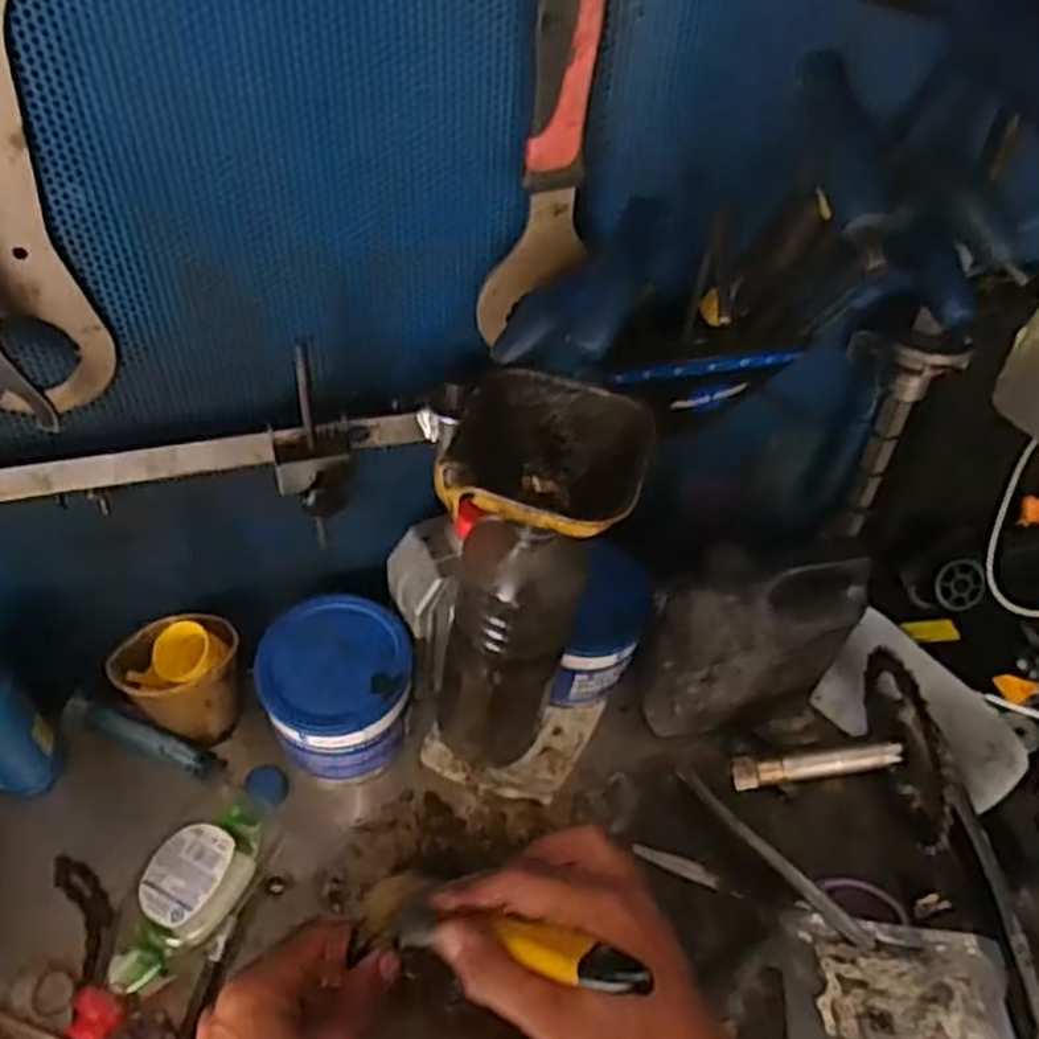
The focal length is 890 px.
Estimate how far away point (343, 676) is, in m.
0.588
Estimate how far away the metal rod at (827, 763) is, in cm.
61.9
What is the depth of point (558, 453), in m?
0.427
